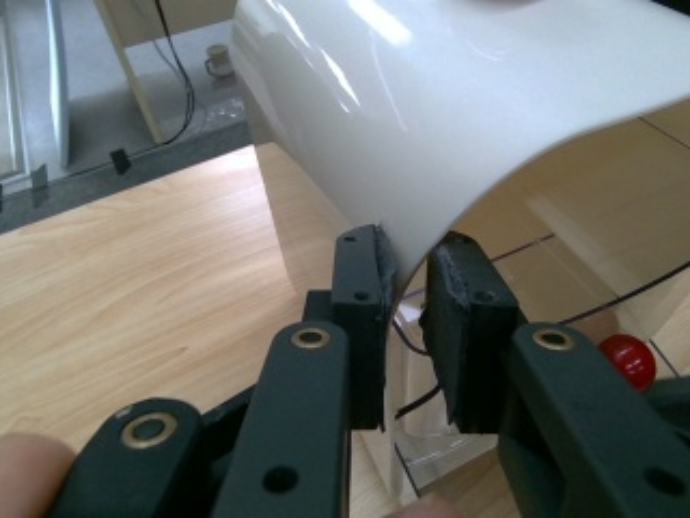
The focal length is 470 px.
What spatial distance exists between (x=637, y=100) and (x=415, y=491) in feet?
0.703

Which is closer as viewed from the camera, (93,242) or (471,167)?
(471,167)

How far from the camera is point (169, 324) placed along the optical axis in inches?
12.73

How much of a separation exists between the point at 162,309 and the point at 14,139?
5.844ft

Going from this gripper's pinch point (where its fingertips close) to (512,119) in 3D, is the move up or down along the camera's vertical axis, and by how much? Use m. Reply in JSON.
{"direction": "up", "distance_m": 0.034}

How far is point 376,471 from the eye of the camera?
0.250 metres

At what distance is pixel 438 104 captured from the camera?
97mm

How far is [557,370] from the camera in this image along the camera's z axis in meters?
0.065

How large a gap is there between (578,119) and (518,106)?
11 mm

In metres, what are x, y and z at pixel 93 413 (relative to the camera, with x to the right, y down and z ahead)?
(-0.151, 0.093, 0.285)

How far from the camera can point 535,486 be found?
66 mm

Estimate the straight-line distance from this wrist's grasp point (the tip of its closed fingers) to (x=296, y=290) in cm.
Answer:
20.9

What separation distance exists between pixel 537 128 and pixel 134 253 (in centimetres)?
34.8

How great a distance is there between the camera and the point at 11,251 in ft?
1.253

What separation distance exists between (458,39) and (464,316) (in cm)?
6.7

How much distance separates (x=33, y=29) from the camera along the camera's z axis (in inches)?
91.24

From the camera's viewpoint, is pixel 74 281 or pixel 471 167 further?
pixel 74 281

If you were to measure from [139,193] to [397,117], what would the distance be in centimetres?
37.0

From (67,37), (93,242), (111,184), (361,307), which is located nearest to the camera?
(361,307)

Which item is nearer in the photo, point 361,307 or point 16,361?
point 361,307

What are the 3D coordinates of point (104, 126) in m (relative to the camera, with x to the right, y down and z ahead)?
(-0.865, -0.478, 1.700)

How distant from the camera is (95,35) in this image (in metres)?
2.190

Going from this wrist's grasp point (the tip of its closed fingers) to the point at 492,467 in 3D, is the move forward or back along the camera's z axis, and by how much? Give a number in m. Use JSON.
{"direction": "forward", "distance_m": 0.133}

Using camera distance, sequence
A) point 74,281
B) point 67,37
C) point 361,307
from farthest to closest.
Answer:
point 67,37
point 74,281
point 361,307

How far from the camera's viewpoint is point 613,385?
0.201 ft

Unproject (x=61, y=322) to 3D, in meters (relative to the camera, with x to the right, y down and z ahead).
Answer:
(-0.199, 0.045, 0.331)

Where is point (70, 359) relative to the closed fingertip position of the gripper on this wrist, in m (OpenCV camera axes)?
(-0.193, 0.059, 0.198)
